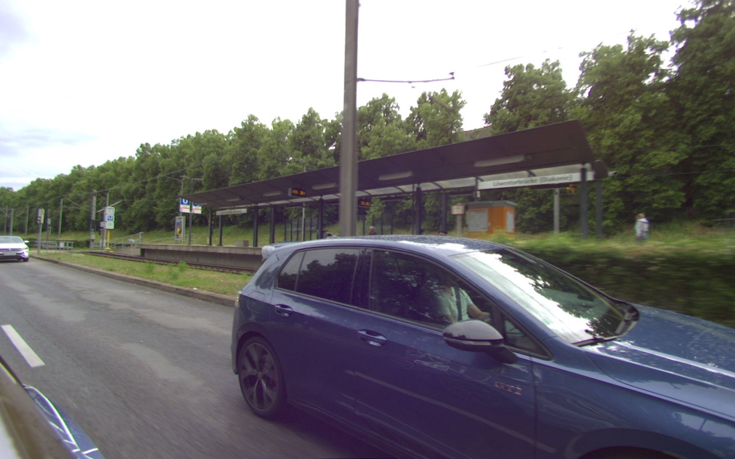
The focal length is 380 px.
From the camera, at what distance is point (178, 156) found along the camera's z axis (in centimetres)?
7078

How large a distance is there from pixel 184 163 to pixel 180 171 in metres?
1.64

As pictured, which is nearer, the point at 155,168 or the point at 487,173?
the point at 487,173

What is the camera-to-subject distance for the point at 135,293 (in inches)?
396

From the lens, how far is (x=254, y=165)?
193 ft

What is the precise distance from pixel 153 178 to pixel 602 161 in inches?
3162

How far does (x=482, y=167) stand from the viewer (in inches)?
476

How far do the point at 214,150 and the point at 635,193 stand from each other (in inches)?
2305

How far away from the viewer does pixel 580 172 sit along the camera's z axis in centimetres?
1341

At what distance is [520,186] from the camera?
14.1 m

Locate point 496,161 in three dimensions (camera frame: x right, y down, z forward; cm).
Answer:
(413, -198, 1170)

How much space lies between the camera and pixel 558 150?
34.8 ft

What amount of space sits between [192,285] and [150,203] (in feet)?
248

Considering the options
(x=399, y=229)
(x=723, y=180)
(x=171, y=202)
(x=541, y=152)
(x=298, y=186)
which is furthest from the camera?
(x=171, y=202)

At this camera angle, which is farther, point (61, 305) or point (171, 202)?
point (171, 202)

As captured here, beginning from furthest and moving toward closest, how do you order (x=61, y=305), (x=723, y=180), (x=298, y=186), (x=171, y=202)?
(x=171, y=202) > (x=723, y=180) > (x=298, y=186) > (x=61, y=305)

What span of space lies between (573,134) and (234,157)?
177 feet

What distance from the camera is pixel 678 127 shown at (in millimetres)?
29862

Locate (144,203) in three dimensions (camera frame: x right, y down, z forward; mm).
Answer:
(-41856, -4657, 73464)

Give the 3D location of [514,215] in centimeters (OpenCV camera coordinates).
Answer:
(578, -49, 1449)

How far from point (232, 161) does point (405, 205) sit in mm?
30699

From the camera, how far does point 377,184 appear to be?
1640 centimetres

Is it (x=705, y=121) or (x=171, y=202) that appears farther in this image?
(x=171, y=202)
